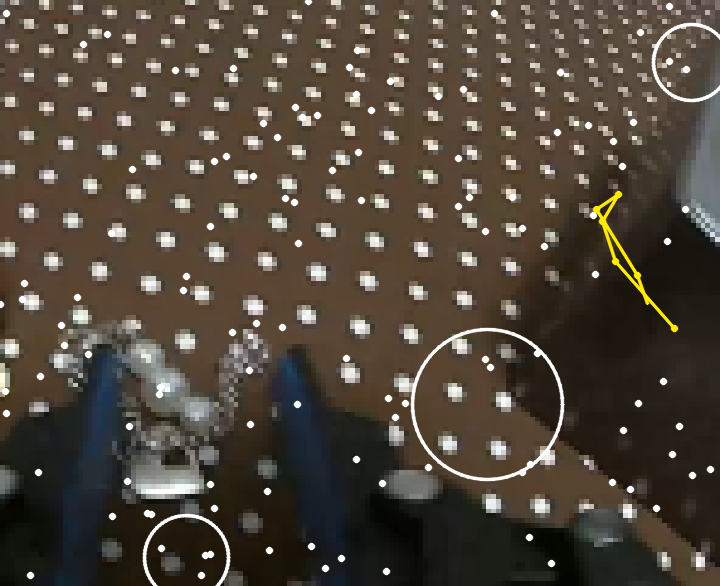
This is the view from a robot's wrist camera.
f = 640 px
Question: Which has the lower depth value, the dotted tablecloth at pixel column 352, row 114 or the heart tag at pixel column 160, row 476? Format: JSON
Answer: {"result": "heart tag"}

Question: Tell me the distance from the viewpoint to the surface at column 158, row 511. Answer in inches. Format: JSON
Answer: {"result_in": 4.6}

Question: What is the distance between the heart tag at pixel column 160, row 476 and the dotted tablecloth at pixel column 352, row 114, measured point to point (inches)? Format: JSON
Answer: {"result_in": 4.4}

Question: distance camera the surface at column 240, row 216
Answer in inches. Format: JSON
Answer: {"result_in": 6.1}

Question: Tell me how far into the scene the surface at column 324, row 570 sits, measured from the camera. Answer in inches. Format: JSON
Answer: {"result_in": 3.1}

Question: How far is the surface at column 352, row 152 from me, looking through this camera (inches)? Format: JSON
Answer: {"result_in": 6.7}

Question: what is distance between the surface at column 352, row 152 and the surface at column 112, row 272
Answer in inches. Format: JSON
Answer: {"result_in": 2.8}

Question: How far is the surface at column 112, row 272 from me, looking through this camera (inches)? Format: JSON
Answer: {"result_in": 5.5}

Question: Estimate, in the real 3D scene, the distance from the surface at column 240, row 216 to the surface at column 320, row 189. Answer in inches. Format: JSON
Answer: {"result_in": 0.9}

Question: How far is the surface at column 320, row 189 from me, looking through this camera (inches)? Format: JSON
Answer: {"result_in": 6.4}

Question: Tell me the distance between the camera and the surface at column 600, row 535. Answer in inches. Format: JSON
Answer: {"result_in": 3.1}

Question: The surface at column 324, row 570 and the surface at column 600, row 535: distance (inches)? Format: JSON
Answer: {"result_in": 1.5}

